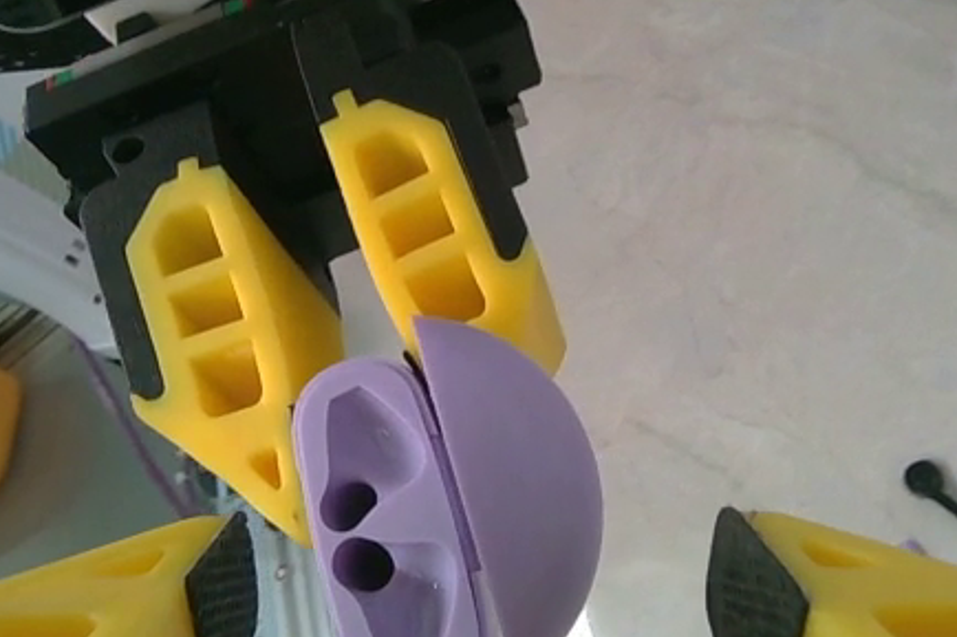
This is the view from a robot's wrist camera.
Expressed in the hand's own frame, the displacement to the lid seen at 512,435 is 0.4 centimetres to the right, 0.5 centimetres up and 1.5 centimetres forward.
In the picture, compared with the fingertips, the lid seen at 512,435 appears higher.
